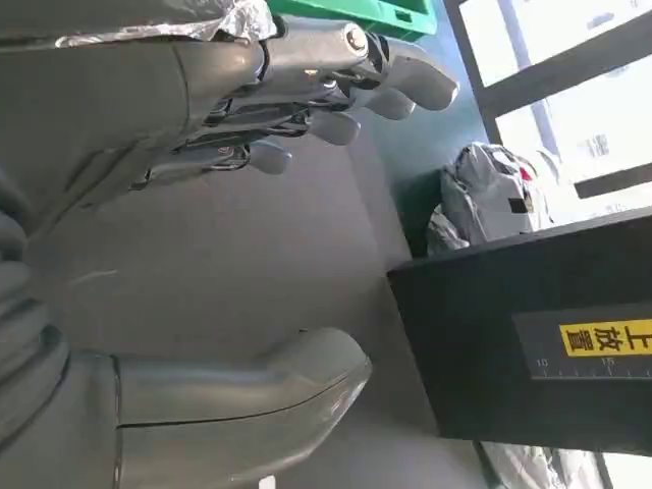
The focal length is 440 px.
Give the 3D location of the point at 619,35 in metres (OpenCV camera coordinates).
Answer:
(1.207, -0.861, 1.761)

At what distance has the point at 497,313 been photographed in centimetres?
31.5

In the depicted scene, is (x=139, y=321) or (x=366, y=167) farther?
(x=366, y=167)

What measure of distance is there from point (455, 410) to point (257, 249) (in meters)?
0.216

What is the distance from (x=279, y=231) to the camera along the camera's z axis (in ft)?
0.974

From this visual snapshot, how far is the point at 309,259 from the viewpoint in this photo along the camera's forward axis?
310 mm

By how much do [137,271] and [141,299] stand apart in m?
0.014

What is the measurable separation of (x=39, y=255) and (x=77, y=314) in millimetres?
30

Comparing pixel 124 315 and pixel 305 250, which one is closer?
pixel 124 315

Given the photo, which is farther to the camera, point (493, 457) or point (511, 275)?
point (493, 457)

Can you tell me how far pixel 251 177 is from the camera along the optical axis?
29.1 cm

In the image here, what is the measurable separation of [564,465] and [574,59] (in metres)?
1.995

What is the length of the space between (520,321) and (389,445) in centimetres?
13.2

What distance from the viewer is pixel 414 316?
36.4 cm

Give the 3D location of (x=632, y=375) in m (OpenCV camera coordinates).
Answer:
(0.190, 0.081, 0.265)

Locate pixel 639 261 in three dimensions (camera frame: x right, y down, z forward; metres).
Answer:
(0.183, 0.010, 0.250)

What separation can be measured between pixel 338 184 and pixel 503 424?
0.227 meters

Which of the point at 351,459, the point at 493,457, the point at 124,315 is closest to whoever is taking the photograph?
the point at 124,315

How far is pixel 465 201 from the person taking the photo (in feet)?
1.485

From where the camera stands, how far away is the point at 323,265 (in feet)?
1.047

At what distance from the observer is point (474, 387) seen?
34.1 centimetres

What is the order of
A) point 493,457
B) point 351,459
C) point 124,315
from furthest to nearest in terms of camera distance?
point 493,457 → point 351,459 → point 124,315

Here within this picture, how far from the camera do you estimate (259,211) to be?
0.288 meters
